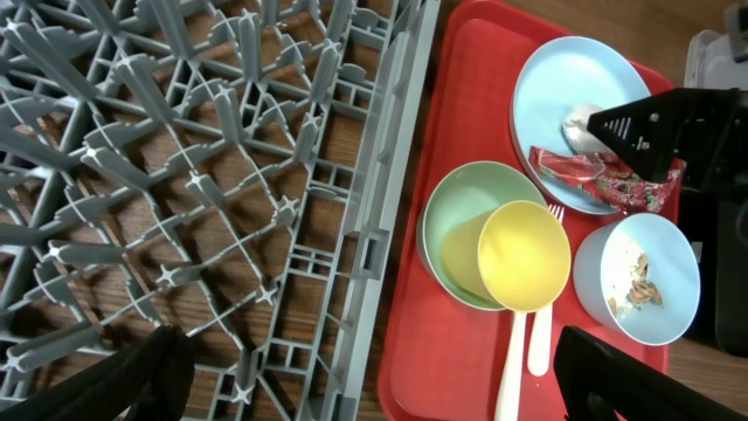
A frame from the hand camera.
To spot the yellow cup near the beginning of an edge-to-edge sweep of the photo, should the sweep begin at the left or right edge?
Right.
Using clock directions with 12 straight ahead, is the yellow cup nearer 9 o'clock or 3 o'clock for someone behind the camera facing the same way?
3 o'clock.
